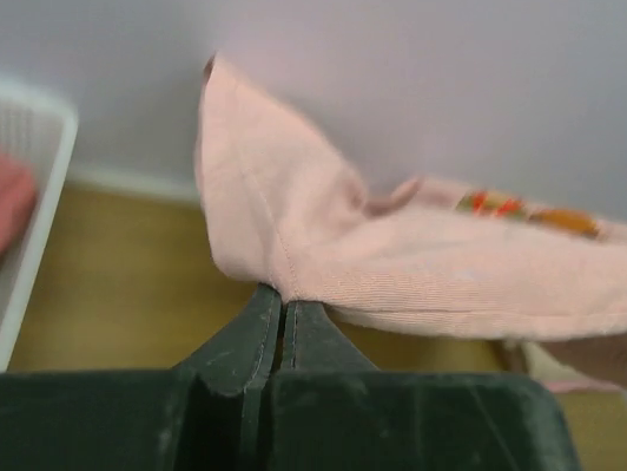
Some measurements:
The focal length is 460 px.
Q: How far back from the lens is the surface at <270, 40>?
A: The camera is 47.5 cm from the surface at <270, 40>.
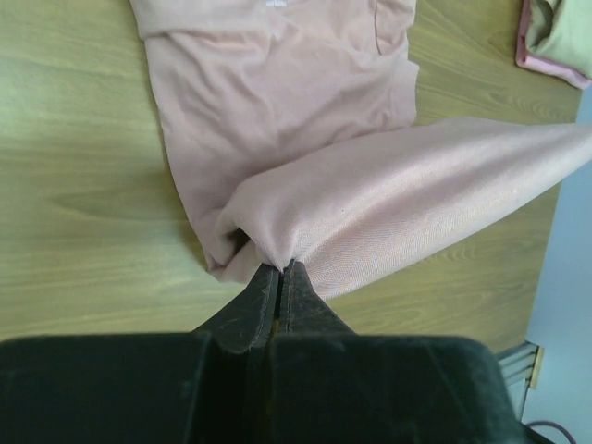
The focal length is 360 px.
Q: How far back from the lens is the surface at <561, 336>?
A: The camera is 67.6 cm from the surface at <561, 336>.
